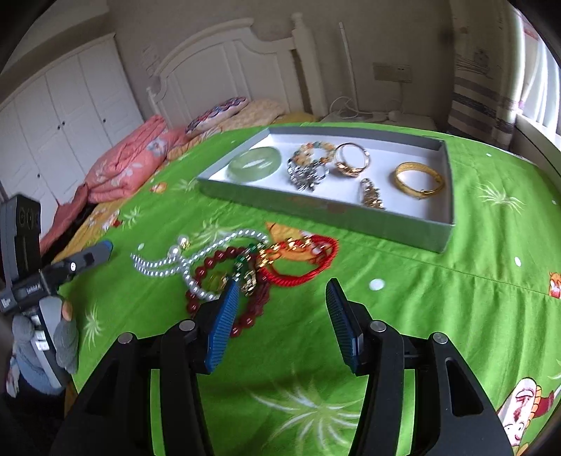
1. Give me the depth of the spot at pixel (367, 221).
Approx. 16.1 centimetres
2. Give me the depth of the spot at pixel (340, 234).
Approx. 18.1 centimetres
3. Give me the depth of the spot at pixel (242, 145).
Approx. 31.8 centimetres
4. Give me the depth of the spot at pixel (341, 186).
Approx. 22.7 centimetres
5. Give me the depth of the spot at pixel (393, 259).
Approx. 14.9 centimetres
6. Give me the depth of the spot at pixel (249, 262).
Approx. 16.3 centimetres
